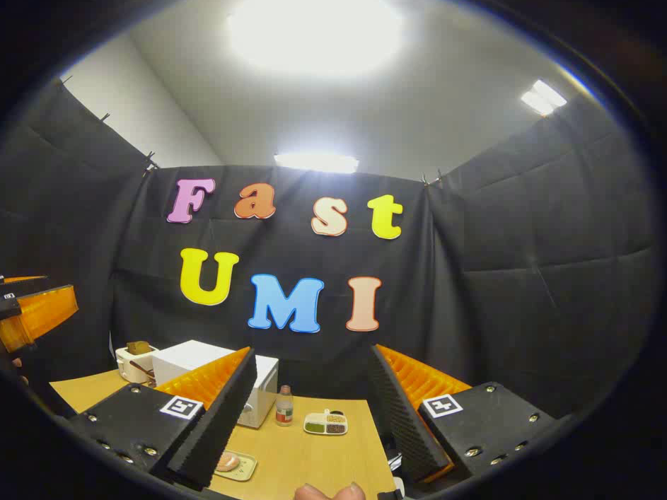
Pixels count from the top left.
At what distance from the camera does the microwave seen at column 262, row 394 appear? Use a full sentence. Judging by eye, the microwave seen at column 262, row 394 is 21.8 in from the camera.
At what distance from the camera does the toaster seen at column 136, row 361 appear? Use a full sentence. Judging by eye, the toaster seen at column 136, row 361 is 19.7 in from the camera.
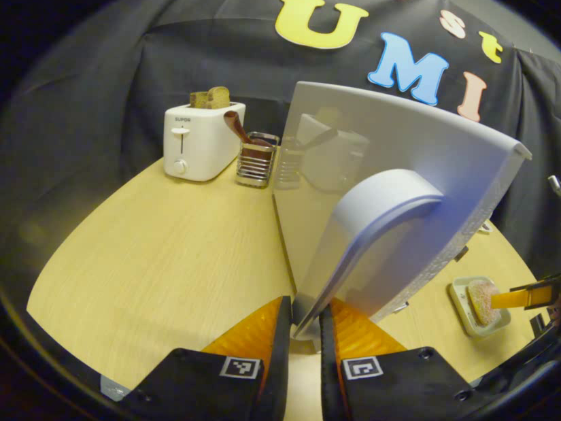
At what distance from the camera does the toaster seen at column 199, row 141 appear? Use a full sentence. Judging by eye, the toaster seen at column 199, row 141 is 15.4 in from the camera.
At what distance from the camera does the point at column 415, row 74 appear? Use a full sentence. Judging by eye, the point at column 415, row 74 is 24.3 in from the camera.
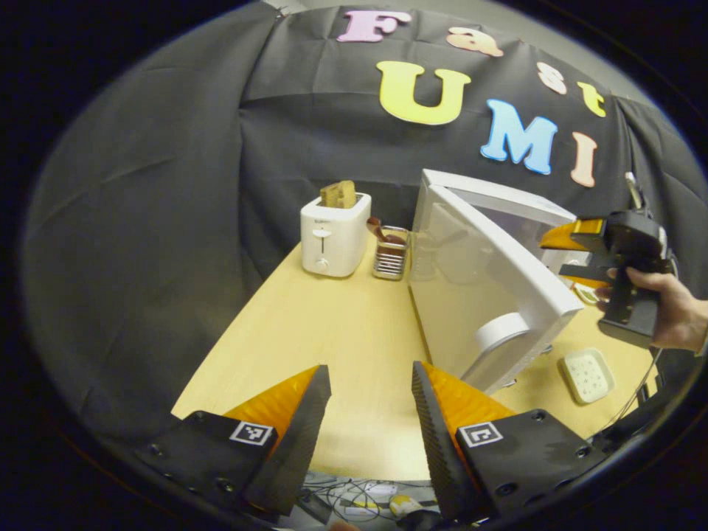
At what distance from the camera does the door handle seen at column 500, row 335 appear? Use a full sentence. Judging by eye, the door handle seen at column 500, row 335 is 5.9 in from the camera.
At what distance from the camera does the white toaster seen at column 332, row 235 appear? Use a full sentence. Judging by eye, the white toaster seen at column 332, row 235 is 19.6 in from the camera.
